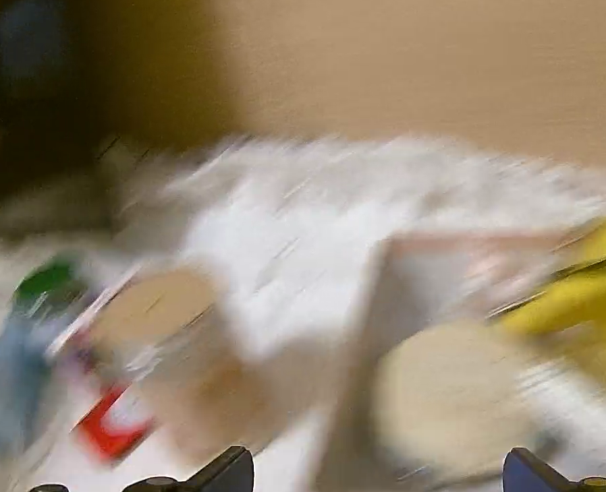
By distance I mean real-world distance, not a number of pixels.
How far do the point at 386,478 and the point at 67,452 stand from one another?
23.1 centimetres

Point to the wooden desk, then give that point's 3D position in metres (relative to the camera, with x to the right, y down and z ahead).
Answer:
(438, 50), at (0.101, -0.159, 0.371)

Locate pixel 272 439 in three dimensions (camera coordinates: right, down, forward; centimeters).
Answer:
(-2.0, 11.5, 28.6)

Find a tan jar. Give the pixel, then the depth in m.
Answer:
[168, 313], 0.245 m

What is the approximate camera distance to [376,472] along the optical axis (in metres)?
0.23

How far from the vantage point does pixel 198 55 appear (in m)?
0.47

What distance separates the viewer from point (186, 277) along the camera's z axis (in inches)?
10.72

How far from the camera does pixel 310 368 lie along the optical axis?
335 mm

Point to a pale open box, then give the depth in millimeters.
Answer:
(350, 394), 245 millimeters

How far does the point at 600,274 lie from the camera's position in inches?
8.65

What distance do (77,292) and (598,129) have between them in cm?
43.9

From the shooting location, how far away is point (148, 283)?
0.905 feet

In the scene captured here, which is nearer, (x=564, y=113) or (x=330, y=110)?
(x=564, y=113)

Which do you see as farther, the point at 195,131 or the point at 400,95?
the point at 195,131

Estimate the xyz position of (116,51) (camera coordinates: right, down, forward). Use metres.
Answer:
(-0.209, -0.219, 0.501)

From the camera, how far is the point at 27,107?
1.319 ft

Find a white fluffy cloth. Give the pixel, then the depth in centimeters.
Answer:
(303, 205), 42.5 centimeters

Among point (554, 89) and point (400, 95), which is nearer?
point (554, 89)

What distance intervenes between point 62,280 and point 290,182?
205mm

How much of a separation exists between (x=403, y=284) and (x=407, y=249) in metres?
0.03

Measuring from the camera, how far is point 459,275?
1.069ft
